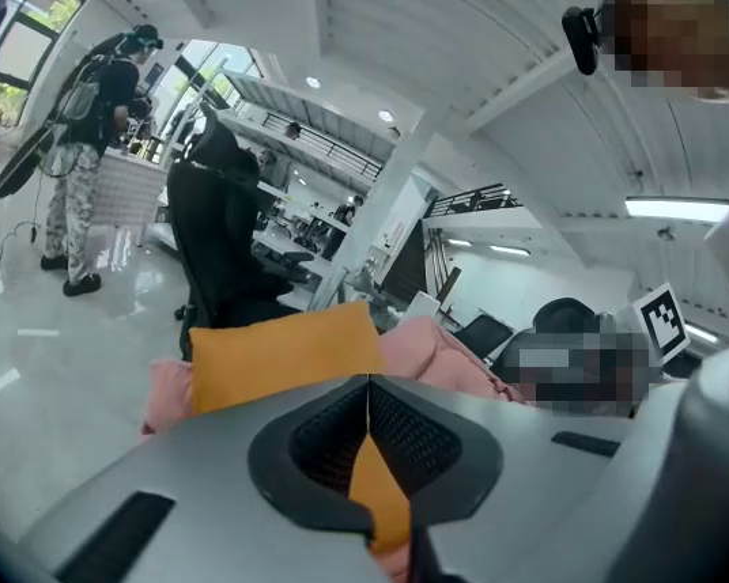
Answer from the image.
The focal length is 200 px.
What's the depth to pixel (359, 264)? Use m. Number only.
2.142

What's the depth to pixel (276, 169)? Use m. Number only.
2.033

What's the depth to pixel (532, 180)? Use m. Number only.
2.098

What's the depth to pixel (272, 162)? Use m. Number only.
1.978

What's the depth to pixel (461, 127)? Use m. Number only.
1.866

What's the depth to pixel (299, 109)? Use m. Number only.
1.498

